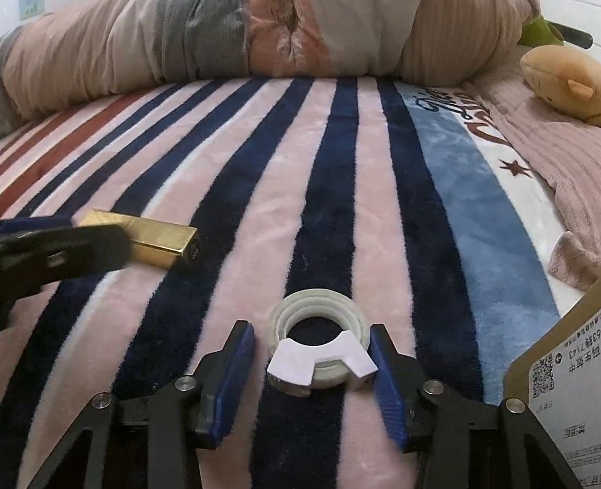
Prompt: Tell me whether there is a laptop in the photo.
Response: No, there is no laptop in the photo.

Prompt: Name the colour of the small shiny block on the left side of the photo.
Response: Gold

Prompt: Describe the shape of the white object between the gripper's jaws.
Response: It is a round ring with an open centre.

Prompt: Please identify which of the fleecy striped blanket seen at (259,198) and the surface at (405,417) is nearest the camera.
Response: The surface at (405,417)

Prompt: What is the distance between the camera and the tape roll seen at (318,350)? (Unit: millimetres)
Response: 99 mm

Prompt: What's the camera depth reading for the surface at (436,180)? (Unit: millimetres)
Response: 204 mm

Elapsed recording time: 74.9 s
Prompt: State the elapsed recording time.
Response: 74.9 s

